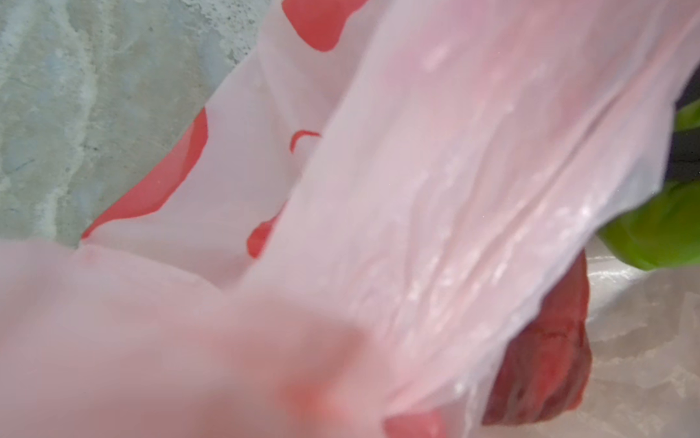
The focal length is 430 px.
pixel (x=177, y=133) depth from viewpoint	17.2 cm
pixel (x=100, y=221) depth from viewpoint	17.1 cm
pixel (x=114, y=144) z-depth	17.3 cm
